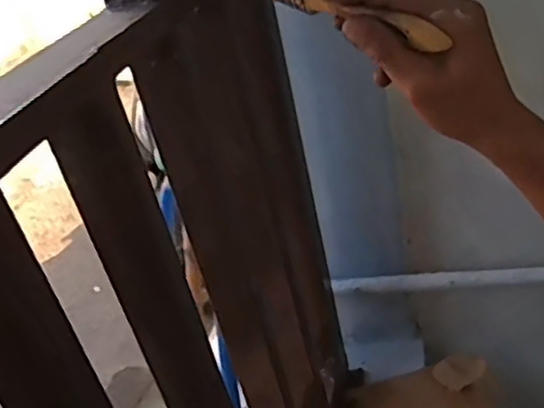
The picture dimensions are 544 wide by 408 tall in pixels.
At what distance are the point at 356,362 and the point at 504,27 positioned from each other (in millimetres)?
468

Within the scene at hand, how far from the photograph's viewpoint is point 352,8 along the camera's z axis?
15.33 inches

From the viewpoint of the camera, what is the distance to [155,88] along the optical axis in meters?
0.383

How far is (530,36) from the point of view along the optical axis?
61.2 centimetres

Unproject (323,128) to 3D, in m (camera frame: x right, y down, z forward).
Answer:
(0.061, -0.084, 0.693)

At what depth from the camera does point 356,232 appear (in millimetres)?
749

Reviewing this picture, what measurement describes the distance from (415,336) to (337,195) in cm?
25.5

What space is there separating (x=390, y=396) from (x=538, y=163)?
0.447 meters

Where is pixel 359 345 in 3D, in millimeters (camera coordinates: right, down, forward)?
(122, 194, 839)

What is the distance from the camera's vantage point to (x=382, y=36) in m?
0.375

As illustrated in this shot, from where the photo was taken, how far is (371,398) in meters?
0.743

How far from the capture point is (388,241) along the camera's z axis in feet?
2.442

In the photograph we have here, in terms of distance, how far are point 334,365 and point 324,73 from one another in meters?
0.341

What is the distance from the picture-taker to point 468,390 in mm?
755

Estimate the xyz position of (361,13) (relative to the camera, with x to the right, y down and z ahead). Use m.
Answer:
(0.058, -0.119, 0.384)

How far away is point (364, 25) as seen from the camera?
0.379 metres

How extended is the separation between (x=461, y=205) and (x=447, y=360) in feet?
0.676
